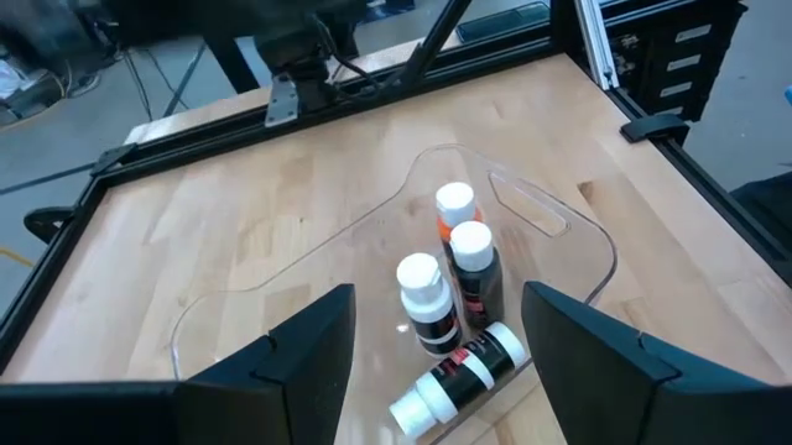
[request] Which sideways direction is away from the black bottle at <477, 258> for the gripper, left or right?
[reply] left
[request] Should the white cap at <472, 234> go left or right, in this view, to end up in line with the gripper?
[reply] left
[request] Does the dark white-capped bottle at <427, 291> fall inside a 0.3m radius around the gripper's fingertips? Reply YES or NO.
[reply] YES
